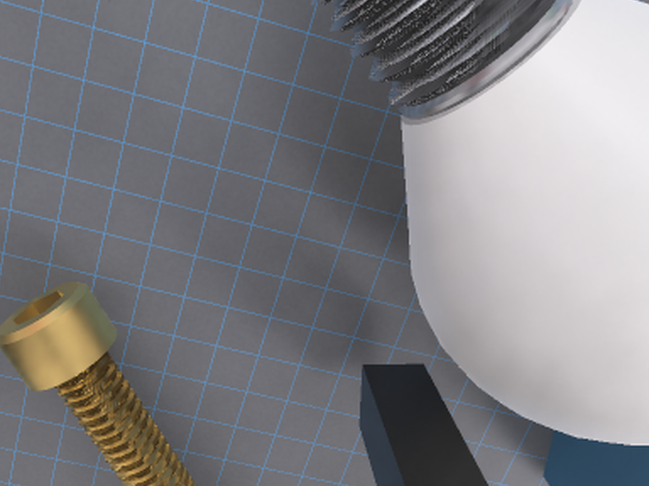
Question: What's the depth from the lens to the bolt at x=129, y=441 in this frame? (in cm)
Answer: around 12.0 centimeters

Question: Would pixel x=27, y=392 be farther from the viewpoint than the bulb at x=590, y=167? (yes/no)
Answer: yes

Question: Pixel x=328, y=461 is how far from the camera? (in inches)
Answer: around 5.7 inches

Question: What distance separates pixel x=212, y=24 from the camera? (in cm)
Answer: around 11.4 centimeters

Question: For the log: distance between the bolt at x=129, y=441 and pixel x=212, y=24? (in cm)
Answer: around 7.5 centimeters

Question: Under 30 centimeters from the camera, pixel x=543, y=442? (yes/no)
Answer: yes

